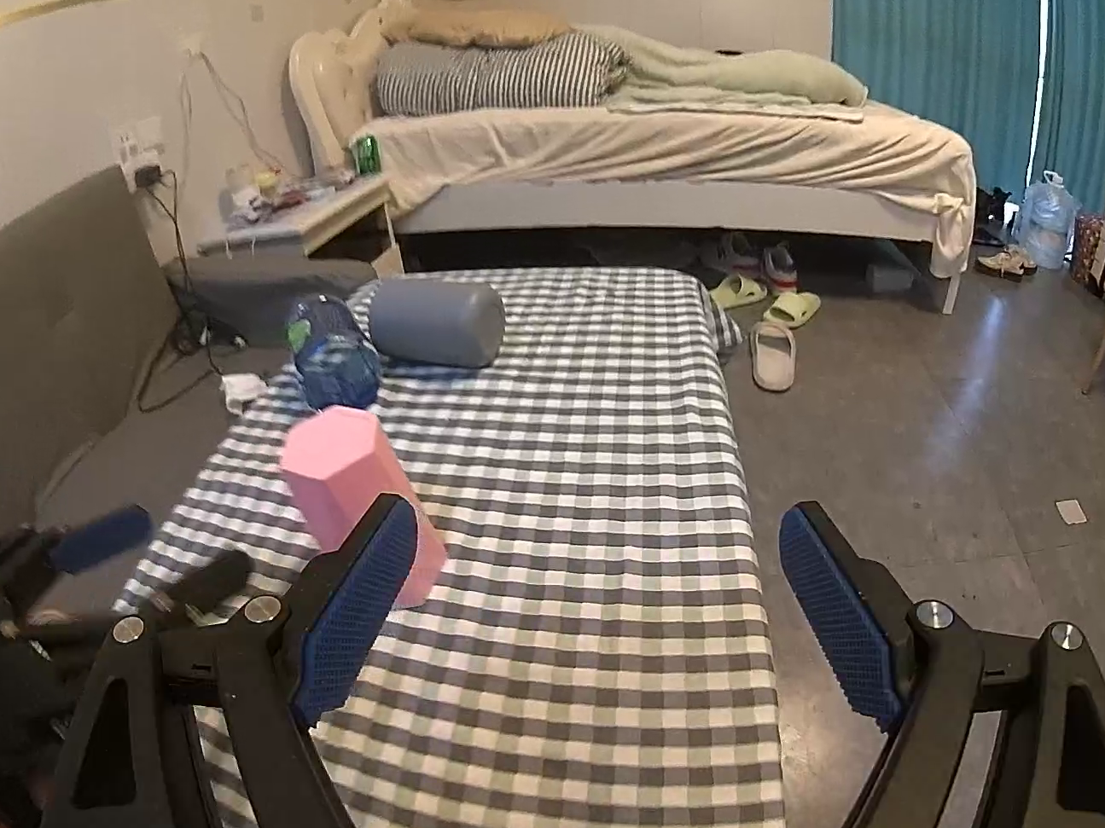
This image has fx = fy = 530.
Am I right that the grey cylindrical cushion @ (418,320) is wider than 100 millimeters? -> no
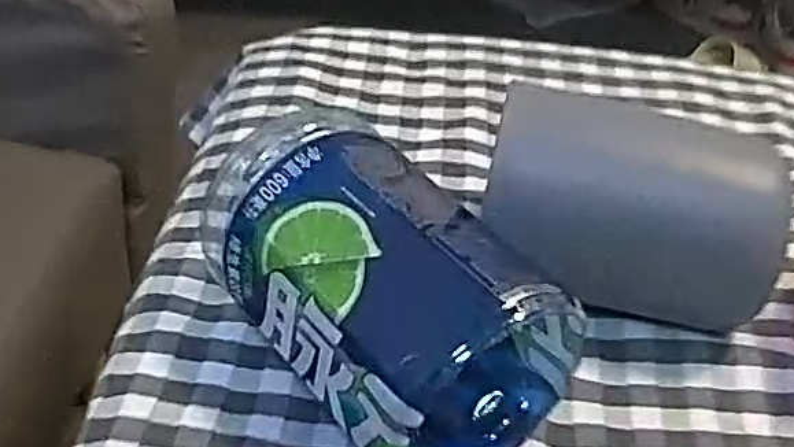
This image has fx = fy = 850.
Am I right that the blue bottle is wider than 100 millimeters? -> no
